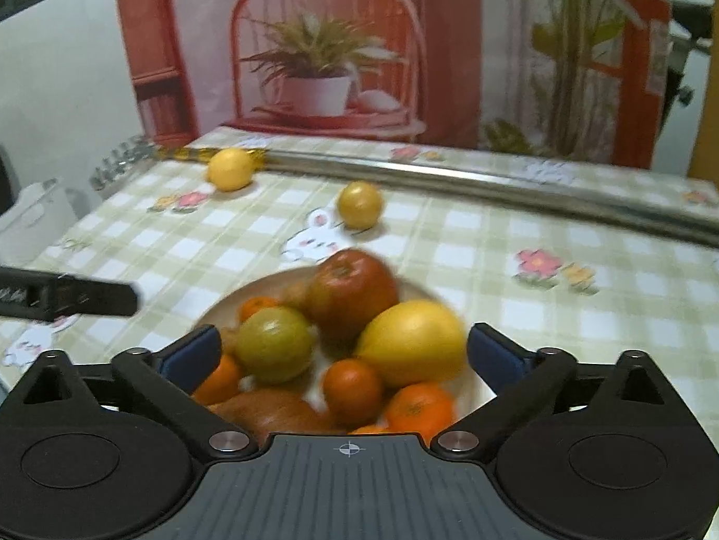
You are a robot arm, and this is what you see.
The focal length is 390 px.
Cutting the photo along a vertical line between the red apple and the loose lemon at column 229, row 168, which half, right or left, would the loose lemon at column 229, row 168 end up in?
Left.
Sorting items by how far they are from the camera, closest first, does the loose lemon at column 229, row 168 come after the red apple?
Yes.
If a person has spotted the small yellow fruit at column 359, row 204, is looking rightward in the picture the right advice for finding the loose lemon at column 229, row 168?
No.
